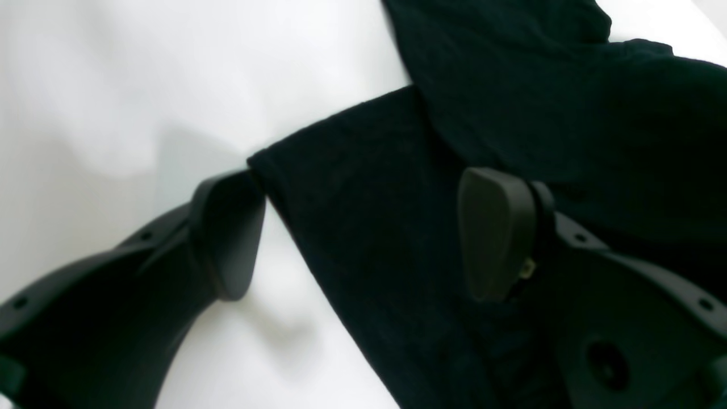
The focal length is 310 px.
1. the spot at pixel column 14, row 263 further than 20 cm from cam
no
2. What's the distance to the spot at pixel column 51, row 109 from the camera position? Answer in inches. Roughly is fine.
5 in
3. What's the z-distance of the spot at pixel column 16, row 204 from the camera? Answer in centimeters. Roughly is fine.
11 cm
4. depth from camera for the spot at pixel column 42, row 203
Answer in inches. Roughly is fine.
4 in
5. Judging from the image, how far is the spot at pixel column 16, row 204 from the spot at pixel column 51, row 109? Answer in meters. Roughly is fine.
0.04 m
